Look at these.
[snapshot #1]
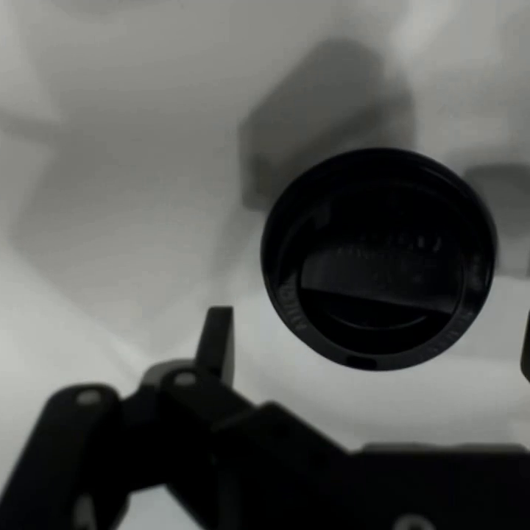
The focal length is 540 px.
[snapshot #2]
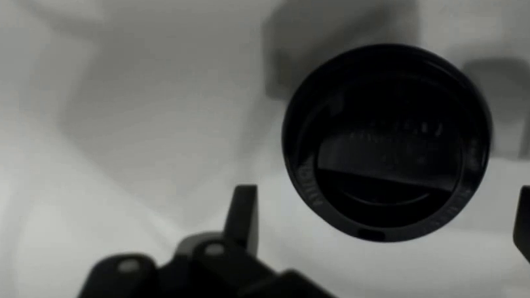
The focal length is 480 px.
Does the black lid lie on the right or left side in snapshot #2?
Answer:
right
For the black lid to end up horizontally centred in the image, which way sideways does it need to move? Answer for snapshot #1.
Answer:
left
